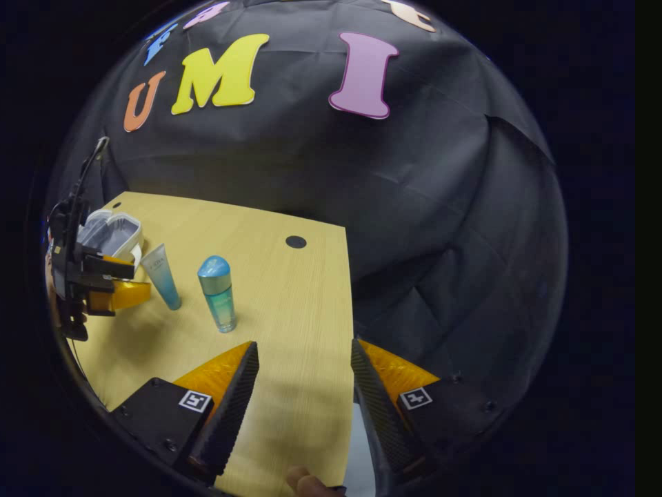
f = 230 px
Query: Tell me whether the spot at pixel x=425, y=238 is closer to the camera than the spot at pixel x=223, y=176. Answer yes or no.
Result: No
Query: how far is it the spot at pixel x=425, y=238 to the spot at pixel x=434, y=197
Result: 0.167 m
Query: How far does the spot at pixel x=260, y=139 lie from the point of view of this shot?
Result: 0.552 m
